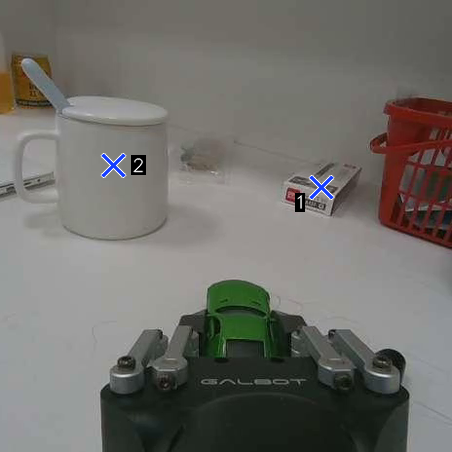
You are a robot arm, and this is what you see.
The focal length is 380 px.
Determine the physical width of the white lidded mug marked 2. around 11.1 centimeters
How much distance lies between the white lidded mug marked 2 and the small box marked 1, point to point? around 22.9 centimeters
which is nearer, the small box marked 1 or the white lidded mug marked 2 the white lidded mug
